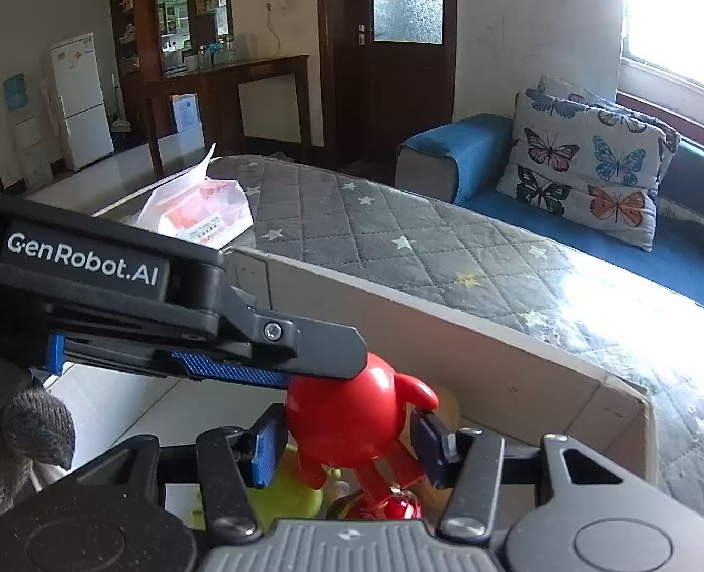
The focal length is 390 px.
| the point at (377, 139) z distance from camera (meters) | 2.27 |
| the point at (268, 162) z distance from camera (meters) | 0.63 |
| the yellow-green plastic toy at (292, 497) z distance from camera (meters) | 0.16 |
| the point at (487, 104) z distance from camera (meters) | 1.64 |
